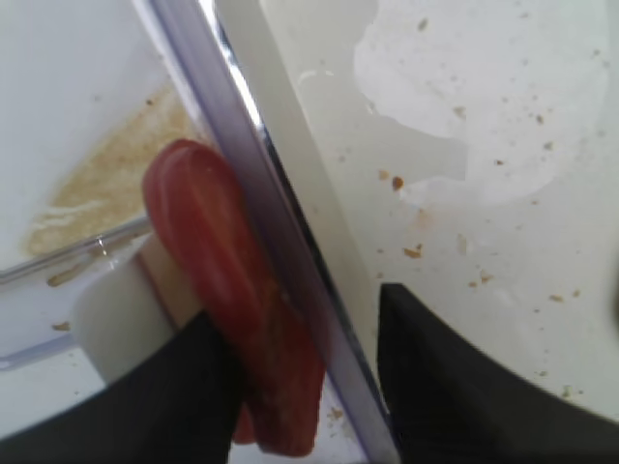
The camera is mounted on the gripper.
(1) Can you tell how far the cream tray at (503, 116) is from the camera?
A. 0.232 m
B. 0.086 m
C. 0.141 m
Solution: C. 0.141 m
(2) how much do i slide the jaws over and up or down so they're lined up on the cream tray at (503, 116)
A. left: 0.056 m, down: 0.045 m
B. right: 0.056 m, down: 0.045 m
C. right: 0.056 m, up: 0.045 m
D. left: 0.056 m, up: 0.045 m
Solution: C. right: 0.056 m, up: 0.045 m
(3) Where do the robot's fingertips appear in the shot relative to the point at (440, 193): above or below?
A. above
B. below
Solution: B. below
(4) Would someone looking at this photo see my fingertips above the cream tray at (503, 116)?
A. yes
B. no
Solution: B. no
